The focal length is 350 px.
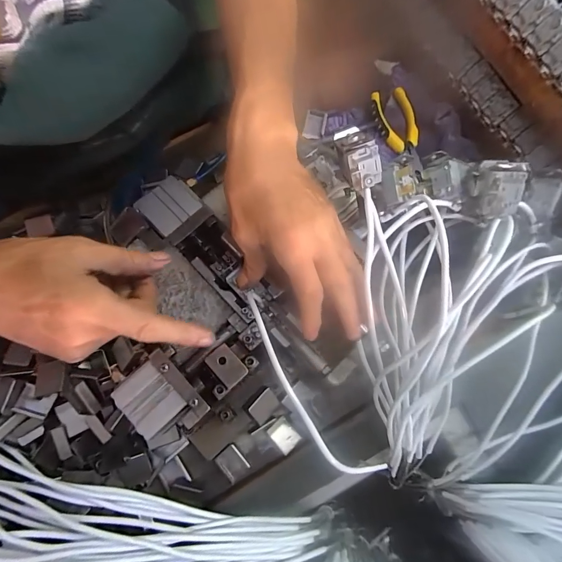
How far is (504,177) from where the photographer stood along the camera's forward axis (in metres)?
0.256

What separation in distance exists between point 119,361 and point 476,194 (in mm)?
351

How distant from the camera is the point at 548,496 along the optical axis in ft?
0.997

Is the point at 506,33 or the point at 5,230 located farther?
the point at 5,230

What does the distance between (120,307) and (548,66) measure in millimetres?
431

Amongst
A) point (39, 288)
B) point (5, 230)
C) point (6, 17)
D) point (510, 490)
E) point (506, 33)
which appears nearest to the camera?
point (39, 288)

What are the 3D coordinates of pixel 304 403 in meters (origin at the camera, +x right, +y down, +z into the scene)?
(0.025, 0.131, 0.370)

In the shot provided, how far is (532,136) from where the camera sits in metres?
0.392

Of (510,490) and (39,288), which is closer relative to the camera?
(39,288)

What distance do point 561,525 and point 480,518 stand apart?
0.062 m

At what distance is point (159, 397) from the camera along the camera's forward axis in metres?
0.296

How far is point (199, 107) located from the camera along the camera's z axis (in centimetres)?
43.7

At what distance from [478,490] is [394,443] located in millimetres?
94

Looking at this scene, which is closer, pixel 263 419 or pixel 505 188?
pixel 505 188

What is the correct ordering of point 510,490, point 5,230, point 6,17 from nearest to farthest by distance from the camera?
1. point 6,17
2. point 510,490
3. point 5,230

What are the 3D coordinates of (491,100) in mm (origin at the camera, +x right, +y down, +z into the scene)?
(239, -204, 413)

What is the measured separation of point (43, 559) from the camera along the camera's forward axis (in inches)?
10.28

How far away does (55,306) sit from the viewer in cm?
20.2

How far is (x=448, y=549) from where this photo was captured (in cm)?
36.9

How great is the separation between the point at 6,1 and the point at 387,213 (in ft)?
0.949

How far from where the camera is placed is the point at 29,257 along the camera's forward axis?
0.216m

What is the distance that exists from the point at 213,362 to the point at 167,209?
6.59 inches

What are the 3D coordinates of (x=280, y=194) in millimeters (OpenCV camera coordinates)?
(-1, -61, 256)
